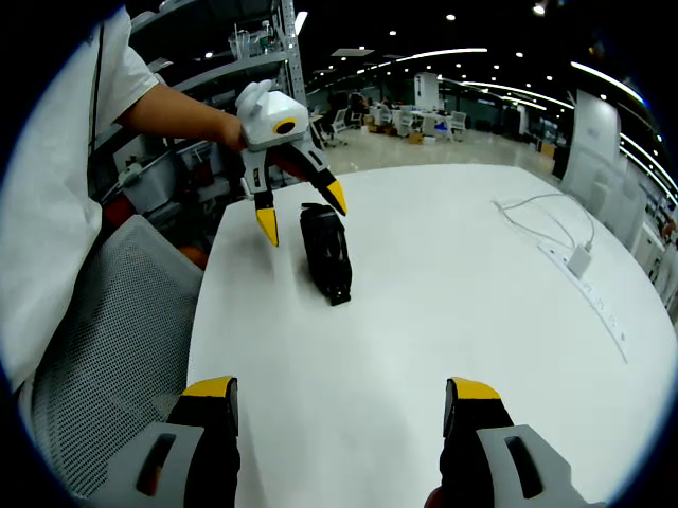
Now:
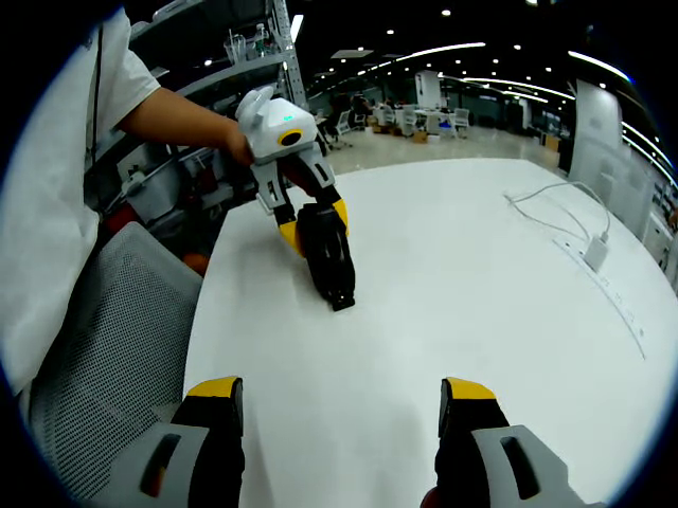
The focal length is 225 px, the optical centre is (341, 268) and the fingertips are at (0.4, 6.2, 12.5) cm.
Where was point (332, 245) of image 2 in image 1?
[333, 246]
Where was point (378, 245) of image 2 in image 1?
[374, 246]
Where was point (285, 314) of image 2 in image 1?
[283, 311]
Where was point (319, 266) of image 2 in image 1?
[319, 263]
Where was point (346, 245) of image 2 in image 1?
[345, 245]
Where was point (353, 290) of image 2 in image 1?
[350, 287]
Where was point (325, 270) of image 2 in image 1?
[324, 267]
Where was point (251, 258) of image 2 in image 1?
[250, 254]
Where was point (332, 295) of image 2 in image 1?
[330, 291]
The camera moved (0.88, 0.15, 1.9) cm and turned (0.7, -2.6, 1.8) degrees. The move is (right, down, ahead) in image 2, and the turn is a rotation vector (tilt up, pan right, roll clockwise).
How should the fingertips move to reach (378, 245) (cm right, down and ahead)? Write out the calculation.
Match in image 1: (374, 246)
Lens distortion: small
Corrected for the turn = (374, 246) rotated by (-0.7, 2.6, -1.8) degrees = (384, 247)
Parallax in x = 384 − 378 = 6 px, too small to triangulate
Depth ≈ 30.1 cm
Right of the camera ≈ 5.0 cm
Down from the camera ≈ -3.3 cm
Offset = (right, down, depth) − fingertips = (5.0, -3.3, 30.1) − (0.4, 6.2, 12.5) = (4.6, -9.5, 17.6) cm
Between the fingers? no
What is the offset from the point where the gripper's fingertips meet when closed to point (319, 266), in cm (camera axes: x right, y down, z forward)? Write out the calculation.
Match in image 1: (319, 263)
Lens distortion: small
Corrected for the turn = (319, 263) rotated by (-0.7, 2.6, -1.8) degrees = (329, 266)
Parallax in x = 329 − 319 = 10 px
Pixels from centre = 329 − 341 = -12 px
Depth = (focal length × move right − pixels from centre × move ahead) ÷ parallax = (225 × 0.88 − (-12) × 1.9) ÷ 10 = (198 − (-22.8)) ÷ 10 = 220.8 ÷ 10 = 22.1 cm
Right of the camera = (x − centre x) × depth ÷ focal length = (319 − 341) × 22.1 ÷ 225 = -2.2 cm
Down from the camera = (y − centre y) × depth ÷ focal length = (266 − 268) × 22.1 ÷ 225 = -0.2 cm
Offset = (right, down, depth) − fingertips = (-2.2, -0.2, 22.1) − (0.4, 6.2, 12.5) = (-2.6, -6.4, 9.6) cm
Between the fingers? no
